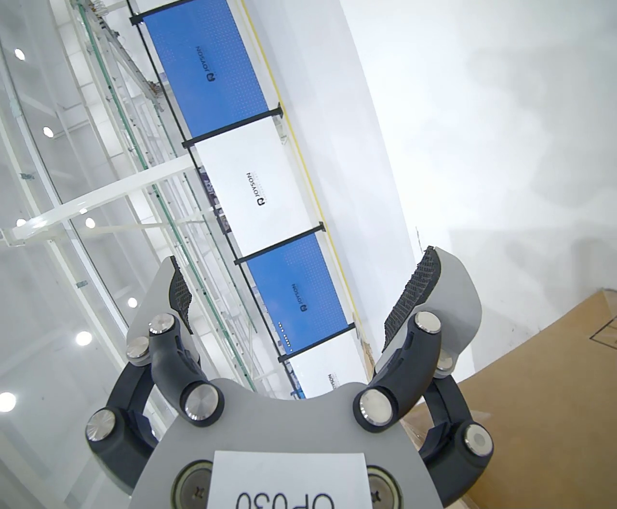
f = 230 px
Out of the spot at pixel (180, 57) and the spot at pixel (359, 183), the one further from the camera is the spot at pixel (180, 57).
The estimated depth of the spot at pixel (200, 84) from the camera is 2.44 metres.
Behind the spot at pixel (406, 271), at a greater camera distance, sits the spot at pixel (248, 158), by 1.15 metres.
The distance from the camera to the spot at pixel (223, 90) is 2.50 metres.
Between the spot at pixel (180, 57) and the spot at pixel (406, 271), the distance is 3.08 metres.
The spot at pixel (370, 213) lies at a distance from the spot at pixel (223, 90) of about 2.17 metres.
